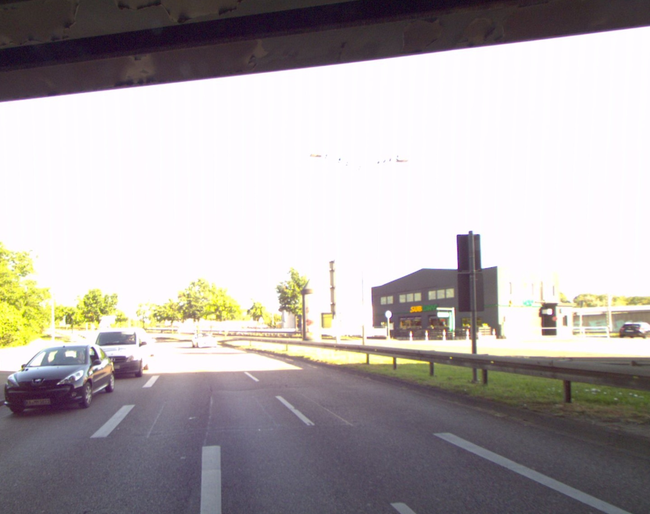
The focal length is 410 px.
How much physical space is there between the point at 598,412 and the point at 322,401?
474 centimetres

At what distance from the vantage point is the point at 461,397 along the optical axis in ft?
28.5

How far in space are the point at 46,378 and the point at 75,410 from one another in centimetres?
131

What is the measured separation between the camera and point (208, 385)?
11.8 metres

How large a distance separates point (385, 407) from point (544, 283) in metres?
47.1

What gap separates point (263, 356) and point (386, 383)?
47.1 feet

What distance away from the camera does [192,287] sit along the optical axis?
2255 inches

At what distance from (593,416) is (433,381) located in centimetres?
427

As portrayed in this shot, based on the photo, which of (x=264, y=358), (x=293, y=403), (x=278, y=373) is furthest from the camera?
(x=264, y=358)

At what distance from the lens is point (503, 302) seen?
45986 millimetres

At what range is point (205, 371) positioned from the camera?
16174 millimetres

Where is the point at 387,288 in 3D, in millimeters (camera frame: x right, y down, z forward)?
(7768, 4489, 58274)

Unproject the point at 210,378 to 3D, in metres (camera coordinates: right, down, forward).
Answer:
(-4.02, 4.21, 13.60)

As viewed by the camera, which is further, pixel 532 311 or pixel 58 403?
pixel 532 311

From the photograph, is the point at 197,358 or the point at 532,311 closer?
the point at 197,358

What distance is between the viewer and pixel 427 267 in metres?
53.3

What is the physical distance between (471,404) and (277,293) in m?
49.6

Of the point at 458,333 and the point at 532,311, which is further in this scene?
the point at 532,311

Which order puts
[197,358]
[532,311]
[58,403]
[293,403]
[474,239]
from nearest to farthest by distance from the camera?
[58,403]
[293,403]
[474,239]
[197,358]
[532,311]

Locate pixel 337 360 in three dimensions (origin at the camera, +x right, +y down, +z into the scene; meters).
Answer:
(0.45, 4.32, 17.21)

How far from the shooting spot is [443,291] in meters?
51.5

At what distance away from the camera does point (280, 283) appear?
55.4 metres

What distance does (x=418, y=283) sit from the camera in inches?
2131
